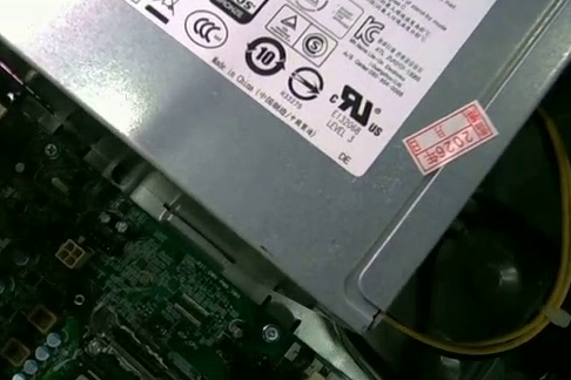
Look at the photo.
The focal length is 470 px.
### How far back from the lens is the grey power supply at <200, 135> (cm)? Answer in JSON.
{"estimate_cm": 7.7}

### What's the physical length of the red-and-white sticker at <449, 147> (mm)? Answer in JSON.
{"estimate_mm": 15}

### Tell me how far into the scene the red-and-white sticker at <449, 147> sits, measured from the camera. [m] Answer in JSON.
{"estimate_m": 0.077}

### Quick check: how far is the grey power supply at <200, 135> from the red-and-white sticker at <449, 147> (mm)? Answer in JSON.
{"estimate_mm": 42}

